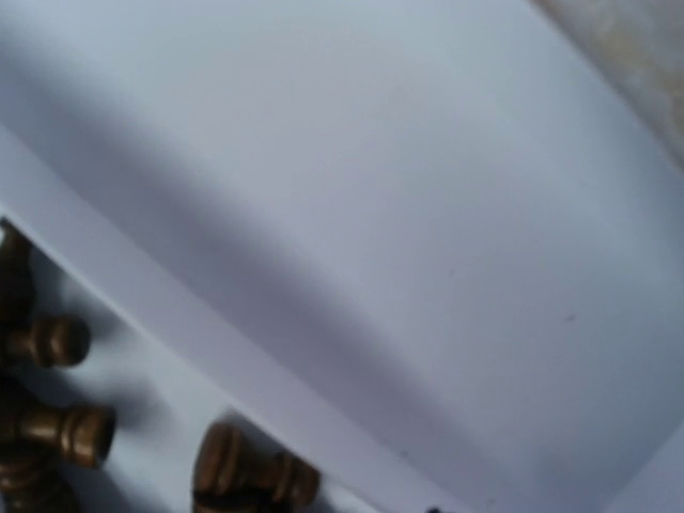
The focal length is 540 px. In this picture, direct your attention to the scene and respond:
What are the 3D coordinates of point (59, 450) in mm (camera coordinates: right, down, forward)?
(-59, 41, 105)

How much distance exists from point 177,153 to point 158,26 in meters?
0.027

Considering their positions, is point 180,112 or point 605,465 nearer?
point 180,112

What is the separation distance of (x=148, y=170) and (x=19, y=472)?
72 millimetres

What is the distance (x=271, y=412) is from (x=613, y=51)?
11.5 cm

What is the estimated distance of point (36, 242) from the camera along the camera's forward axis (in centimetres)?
10.7

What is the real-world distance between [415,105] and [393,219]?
0.025m

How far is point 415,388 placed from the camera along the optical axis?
12.2 cm

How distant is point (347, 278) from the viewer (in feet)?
0.383

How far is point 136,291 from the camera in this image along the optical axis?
113 millimetres

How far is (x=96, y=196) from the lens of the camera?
10.9cm

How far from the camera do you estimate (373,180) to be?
0.373 feet

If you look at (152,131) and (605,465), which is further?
(605,465)

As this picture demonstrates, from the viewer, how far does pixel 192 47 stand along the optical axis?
10.6 centimetres

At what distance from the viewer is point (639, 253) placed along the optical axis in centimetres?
12.2

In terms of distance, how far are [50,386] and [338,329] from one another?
2.62 inches

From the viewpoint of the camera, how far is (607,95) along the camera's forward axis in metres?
0.116

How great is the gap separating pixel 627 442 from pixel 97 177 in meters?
0.144

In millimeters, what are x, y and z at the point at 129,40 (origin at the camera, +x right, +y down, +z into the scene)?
(-43, -45, 105)

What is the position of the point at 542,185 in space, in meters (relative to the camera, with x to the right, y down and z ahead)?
(0.046, -0.016, 0.117)
